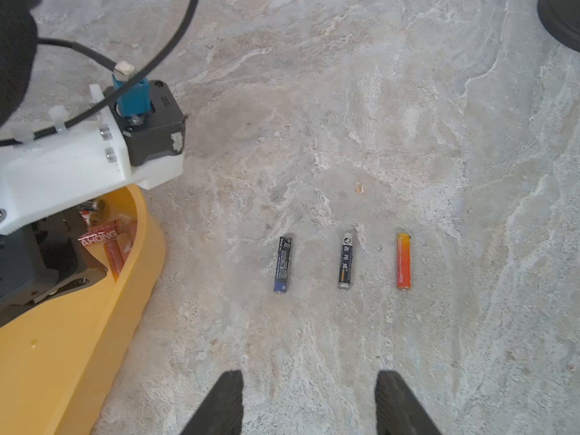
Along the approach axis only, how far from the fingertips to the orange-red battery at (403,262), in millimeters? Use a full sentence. Along the tool axis, the orange-red battery at (403,262) sits beyond the tool tip by 149 millimeters.
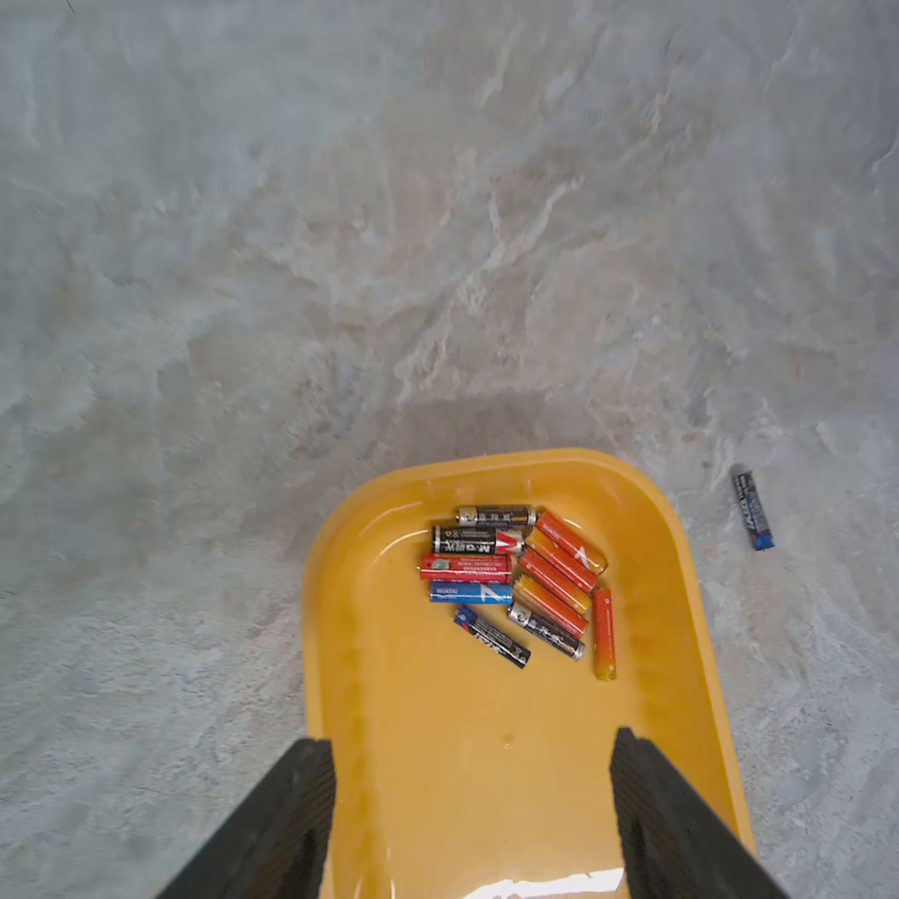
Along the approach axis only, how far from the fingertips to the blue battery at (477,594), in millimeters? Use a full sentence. Along the tool axis, the blue battery at (477,594) sits beyond the tool tip by 139 millimeters.
